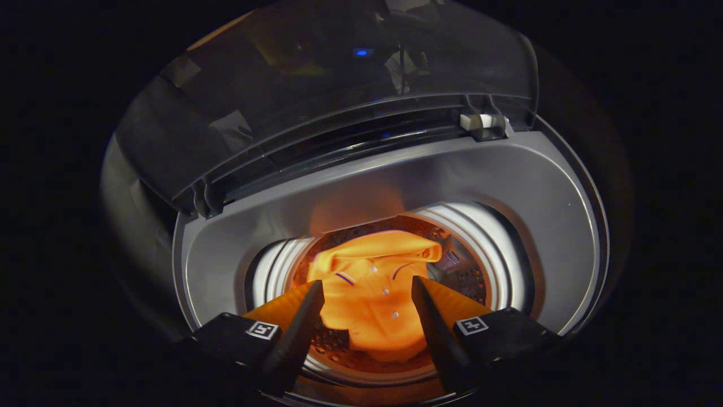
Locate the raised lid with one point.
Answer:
(316, 95)

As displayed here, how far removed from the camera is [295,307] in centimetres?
9.8

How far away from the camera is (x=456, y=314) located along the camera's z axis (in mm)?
81

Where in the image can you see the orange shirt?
(370, 294)

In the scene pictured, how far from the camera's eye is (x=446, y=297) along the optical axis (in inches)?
4.16

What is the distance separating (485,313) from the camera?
73 millimetres

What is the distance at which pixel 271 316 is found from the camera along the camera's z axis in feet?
0.262

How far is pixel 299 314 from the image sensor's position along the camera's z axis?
0.294 feet

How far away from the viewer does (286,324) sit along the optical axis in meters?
0.074

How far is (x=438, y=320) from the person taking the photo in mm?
79

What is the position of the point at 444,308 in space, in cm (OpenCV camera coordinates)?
(5.0, 7.5, 9.0)

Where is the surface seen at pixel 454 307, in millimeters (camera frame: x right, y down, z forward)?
(57, 75, 89)
